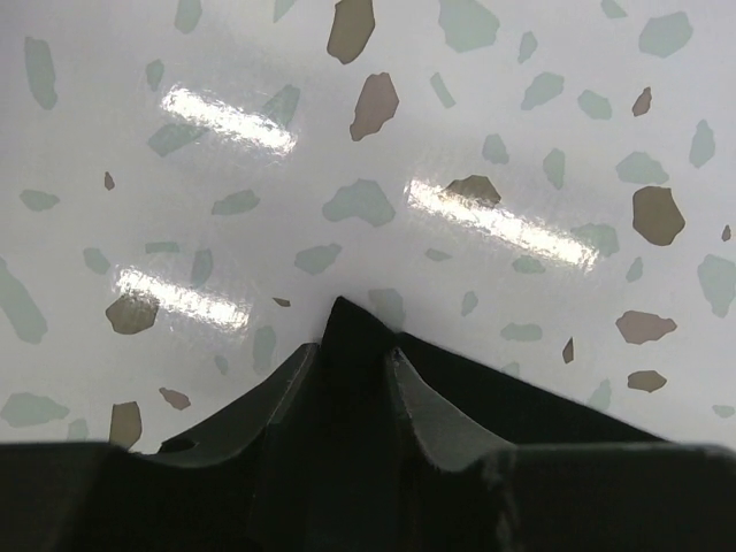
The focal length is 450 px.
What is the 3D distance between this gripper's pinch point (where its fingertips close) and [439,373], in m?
0.031

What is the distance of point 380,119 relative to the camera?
135 millimetres

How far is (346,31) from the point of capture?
0.129 meters

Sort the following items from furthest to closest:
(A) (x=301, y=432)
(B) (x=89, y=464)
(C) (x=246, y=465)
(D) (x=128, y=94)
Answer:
(D) (x=128, y=94) → (A) (x=301, y=432) → (C) (x=246, y=465) → (B) (x=89, y=464)

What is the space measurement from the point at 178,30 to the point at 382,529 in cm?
17.8

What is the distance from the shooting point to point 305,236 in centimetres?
14.2

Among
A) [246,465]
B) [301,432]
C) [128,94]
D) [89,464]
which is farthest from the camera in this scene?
[128,94]

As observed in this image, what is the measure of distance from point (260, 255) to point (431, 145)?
0.209ft

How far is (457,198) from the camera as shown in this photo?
141 mm

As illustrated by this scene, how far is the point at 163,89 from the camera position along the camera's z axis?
131 millimetres

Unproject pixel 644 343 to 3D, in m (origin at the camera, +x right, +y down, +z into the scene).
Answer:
(0.093, 0.022, 0.154)

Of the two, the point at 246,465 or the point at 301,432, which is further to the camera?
the point at 301,432

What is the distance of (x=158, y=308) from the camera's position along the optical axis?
0.146m

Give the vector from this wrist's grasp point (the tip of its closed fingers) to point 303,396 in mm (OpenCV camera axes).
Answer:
(-10, 4, -39)

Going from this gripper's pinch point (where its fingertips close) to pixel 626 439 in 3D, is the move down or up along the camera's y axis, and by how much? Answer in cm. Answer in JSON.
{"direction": "down", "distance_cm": 3.4}

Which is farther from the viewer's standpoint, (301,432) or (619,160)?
(619,160)

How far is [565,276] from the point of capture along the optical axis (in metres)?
0.147

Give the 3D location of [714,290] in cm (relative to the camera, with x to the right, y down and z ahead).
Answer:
(11.5, 0.4, 15.0)

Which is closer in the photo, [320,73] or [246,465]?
[246,465]

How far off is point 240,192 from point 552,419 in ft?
0.427

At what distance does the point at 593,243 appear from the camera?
5.71 inches

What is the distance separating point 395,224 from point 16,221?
0.119 metres

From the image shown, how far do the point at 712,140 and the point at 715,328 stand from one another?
63mm

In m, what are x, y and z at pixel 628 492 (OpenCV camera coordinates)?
(0.018, 0.015, 0.032)

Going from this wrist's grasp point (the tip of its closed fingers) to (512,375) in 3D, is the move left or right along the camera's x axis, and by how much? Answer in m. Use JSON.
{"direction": "right", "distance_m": 0.056}

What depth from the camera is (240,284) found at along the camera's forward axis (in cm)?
14.5

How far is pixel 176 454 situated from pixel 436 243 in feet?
0.330
